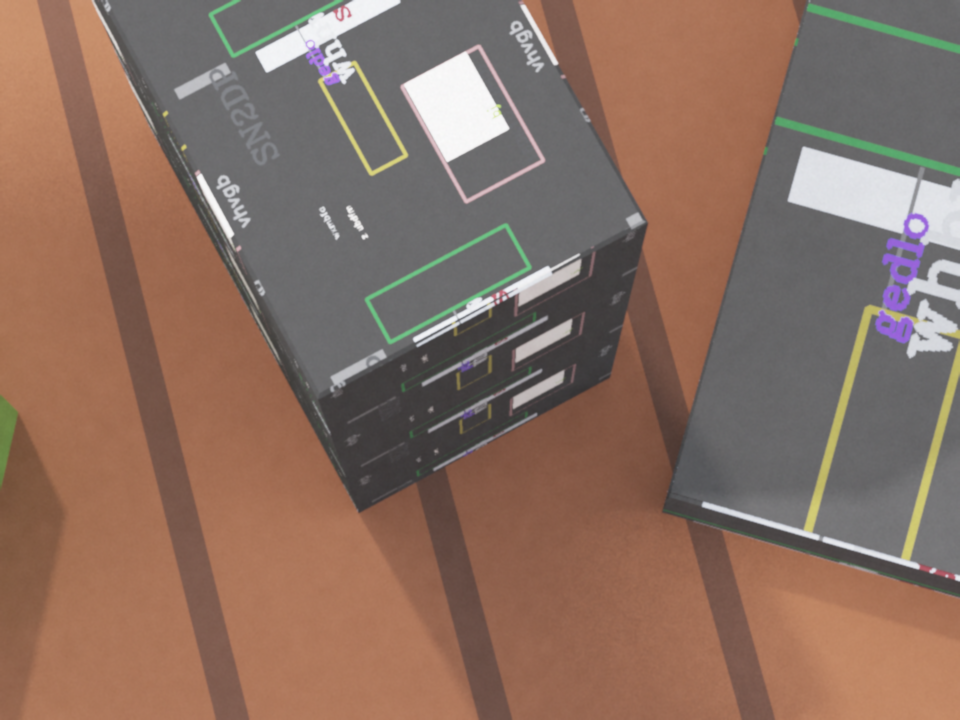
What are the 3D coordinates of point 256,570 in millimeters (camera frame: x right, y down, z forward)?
(-51, 48, 673)

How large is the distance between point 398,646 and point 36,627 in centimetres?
8.3

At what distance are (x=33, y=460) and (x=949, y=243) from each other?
0.216 m

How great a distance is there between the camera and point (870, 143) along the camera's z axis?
0.661 m

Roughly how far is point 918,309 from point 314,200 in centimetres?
18.7

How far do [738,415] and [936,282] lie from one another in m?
0.054

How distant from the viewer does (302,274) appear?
516 millimetres

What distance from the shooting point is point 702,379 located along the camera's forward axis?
652 mm

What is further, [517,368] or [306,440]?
[306,440]

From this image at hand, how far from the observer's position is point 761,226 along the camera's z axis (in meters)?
0.657

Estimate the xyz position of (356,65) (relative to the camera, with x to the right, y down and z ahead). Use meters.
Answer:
(-0.022, -0.053, 0.523)

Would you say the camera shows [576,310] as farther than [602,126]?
No

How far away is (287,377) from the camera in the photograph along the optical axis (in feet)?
2.151

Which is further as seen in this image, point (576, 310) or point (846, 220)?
point (846, 220)

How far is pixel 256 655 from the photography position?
67.0 centimetres

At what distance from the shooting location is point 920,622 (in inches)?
26.42

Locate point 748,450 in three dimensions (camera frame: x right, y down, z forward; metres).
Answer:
(0.060, 0.020, 0.649)

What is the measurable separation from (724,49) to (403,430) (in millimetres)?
152

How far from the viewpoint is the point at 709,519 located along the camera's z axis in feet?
2.179

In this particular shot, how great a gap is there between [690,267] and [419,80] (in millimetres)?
176

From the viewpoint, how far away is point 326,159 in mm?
520
